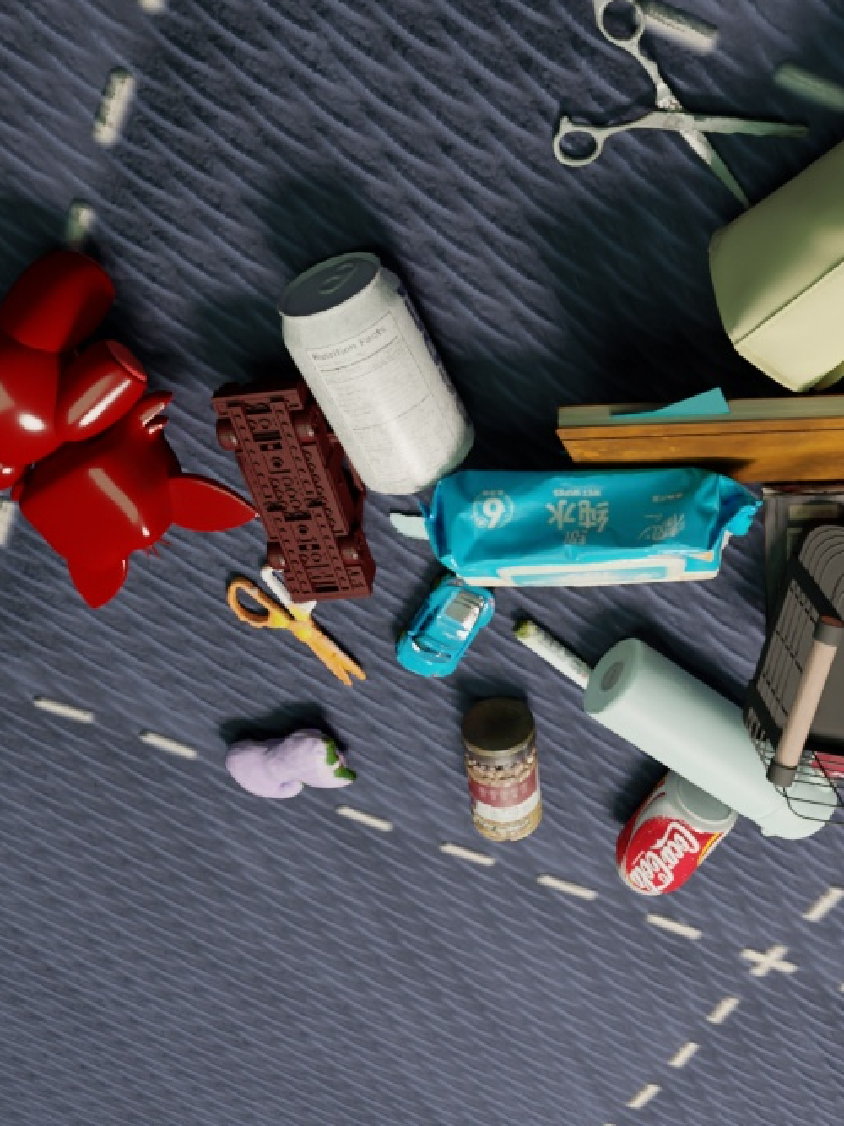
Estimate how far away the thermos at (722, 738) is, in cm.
113.9
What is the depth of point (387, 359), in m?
0.903
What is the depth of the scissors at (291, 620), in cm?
112.9
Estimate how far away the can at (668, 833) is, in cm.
120.7
